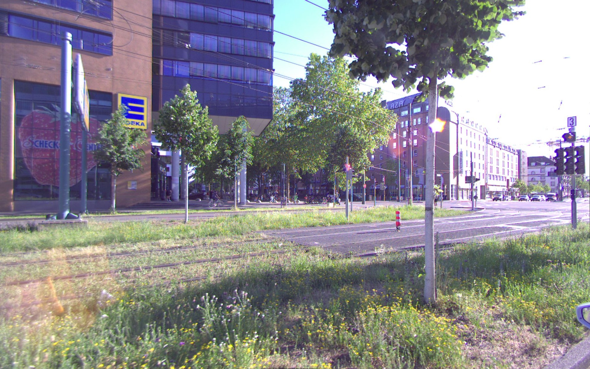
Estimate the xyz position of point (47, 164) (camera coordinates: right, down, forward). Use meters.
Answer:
(-21.46, -1.87, 25.98)

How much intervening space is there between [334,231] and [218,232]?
4499mm

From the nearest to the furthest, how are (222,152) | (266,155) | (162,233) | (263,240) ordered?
1. (263,240)
2. (162,233)
3. (222,152)
4. (266,155)

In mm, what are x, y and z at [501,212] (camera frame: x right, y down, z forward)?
(15232, 1885, 22583)

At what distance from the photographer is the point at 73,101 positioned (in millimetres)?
15434

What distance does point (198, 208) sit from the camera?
26551 millimetres

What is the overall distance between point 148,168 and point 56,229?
1995 centimetres

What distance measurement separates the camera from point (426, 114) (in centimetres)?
365

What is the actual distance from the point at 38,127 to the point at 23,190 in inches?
219

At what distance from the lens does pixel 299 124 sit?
4974cm

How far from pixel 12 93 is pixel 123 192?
36.7 feet

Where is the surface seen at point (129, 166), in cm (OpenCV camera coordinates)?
(-1341, -152, 2418)

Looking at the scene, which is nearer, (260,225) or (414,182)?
(260,225)

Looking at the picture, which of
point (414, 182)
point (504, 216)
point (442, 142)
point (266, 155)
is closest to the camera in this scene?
point (504, 216)

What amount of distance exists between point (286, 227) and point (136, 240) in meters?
5.83

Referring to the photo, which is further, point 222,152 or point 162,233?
point 222,152

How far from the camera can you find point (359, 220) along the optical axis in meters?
16.5

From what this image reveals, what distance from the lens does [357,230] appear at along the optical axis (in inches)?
482

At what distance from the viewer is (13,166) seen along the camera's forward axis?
24911 millimetres

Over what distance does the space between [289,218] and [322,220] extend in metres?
1.78

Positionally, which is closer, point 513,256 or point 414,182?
point 513,256

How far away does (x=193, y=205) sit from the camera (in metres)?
30.5

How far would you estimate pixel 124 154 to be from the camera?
2248 centimetres
